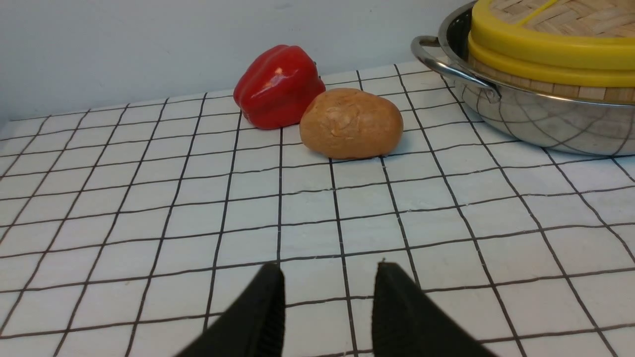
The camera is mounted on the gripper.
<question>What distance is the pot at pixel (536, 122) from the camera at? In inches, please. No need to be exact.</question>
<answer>14</answer>
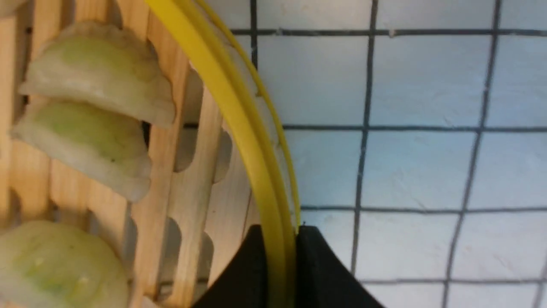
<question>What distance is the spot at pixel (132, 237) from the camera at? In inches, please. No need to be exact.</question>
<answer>6</answer>
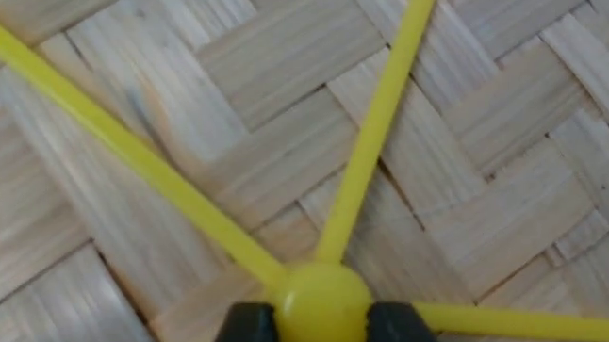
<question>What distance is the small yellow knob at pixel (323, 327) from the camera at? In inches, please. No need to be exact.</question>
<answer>4</answer>
